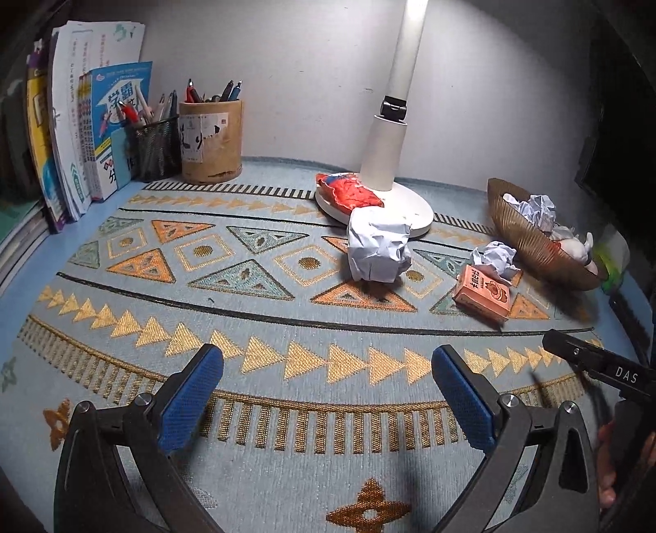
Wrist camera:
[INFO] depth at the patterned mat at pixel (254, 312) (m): 0.174
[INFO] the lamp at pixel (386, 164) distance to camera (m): 0.305
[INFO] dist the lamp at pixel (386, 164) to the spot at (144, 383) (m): 0.344
